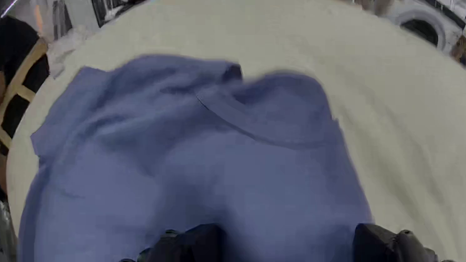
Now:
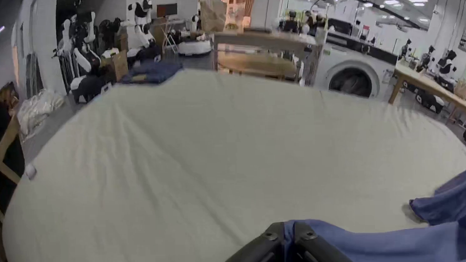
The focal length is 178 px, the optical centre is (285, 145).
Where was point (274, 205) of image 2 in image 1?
[409, 97]
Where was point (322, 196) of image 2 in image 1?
[440, 106]
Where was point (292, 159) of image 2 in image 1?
[407, 67]
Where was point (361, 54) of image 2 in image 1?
[434, 8]
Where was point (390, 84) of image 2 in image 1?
[453, 48]
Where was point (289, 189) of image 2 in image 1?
[415, 89]
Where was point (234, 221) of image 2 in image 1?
[380, 101]
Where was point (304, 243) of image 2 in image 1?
on the gripper
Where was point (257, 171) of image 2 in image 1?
[383, 64]
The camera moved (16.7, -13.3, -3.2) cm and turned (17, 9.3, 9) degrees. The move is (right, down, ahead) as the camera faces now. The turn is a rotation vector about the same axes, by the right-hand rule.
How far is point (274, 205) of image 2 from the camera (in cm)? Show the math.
Match in image 1: (409, 97)
Lens distortion: too large to triangulate
Depth by eye ≈ 30.5 cm
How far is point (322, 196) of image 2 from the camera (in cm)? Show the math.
Match in image 1: (440, 106)
Lens distortion: too large to triangulate
Depth by eye ≈ 34.0 cm
